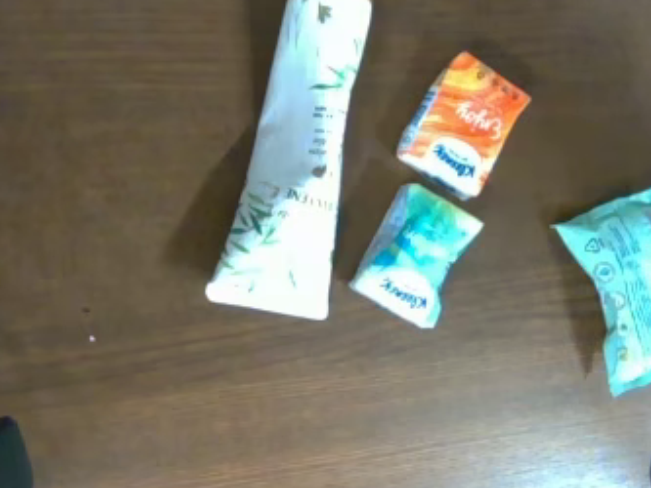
Q1. Quick check: is the end effector to the right of the packet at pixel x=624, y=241?
1) No
2) Yes
A1. 1

Q2. moving the gripper 200 mm forward: do the fingertips end up past the packet?
1) Yes
2) No
A2. 2

